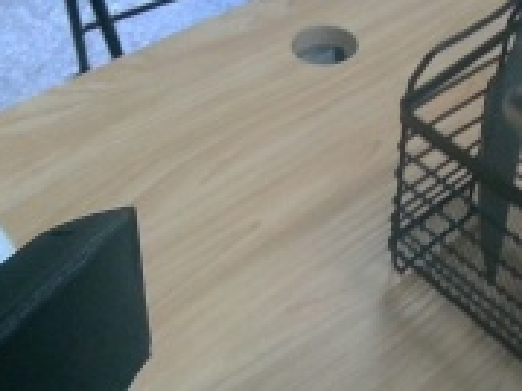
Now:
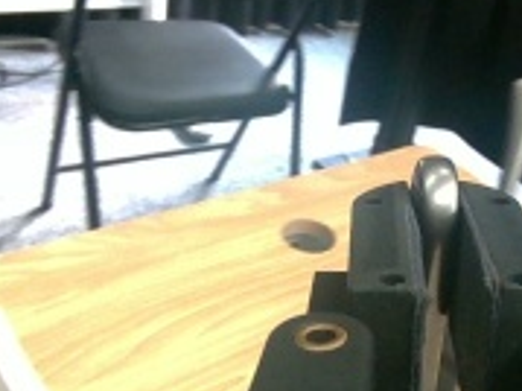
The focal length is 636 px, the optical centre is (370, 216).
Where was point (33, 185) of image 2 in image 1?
[67, 49]
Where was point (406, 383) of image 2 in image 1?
on the gripper
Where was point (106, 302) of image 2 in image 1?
[92, 158]
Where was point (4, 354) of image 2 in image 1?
out of view
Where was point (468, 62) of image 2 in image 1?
out of view
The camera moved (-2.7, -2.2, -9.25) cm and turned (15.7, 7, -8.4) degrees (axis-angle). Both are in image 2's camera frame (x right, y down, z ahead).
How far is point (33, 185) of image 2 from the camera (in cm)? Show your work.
Match in image 1: (67, 49)
Lens distortion: small
Without the rotation = (67, 49) rotated by (-15.7, -7, 8.4) degrees = (-2, 173)
Shift in x = -2 − 33 = -35 px
Pixels from centre = -2 − 370 = -372 px
Depth = (focal length × move right − pixels from centre × move ahead) / shift = (636 × (-2.7) − (-372) × (-9.25)) / (-35) = (-1717.2 − 3441) / (-35) = -5158.2 / (-35) = 147.4 cm
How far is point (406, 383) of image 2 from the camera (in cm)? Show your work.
Match in image 1: it moves with the camera, so can't triangulate
Depth ≈ 8.0 cm
